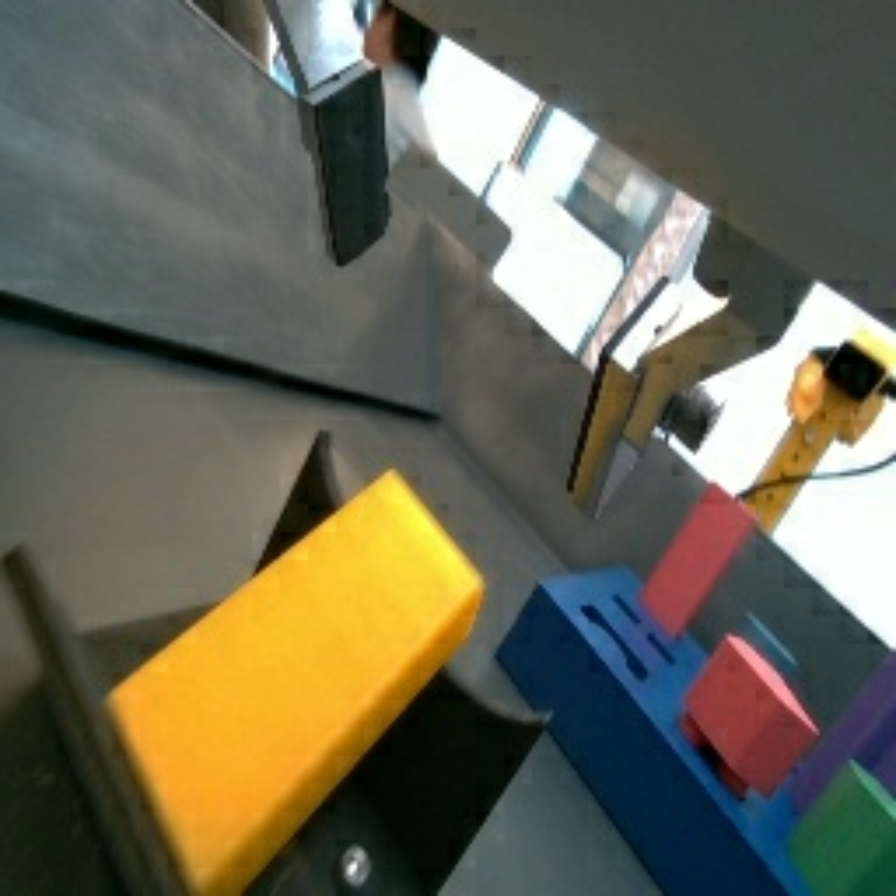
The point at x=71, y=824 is 0 mm above the table.
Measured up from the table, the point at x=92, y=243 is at 35 mm.
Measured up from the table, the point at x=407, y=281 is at 88 mm.
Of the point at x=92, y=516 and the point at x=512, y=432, the point at x=92, y=516 is lower.
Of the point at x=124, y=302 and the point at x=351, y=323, the point at x=351, y=323 is higher.
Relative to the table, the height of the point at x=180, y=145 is 85 mm.
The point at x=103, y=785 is 36 mm above the table.
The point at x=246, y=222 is 69 mm above the table.
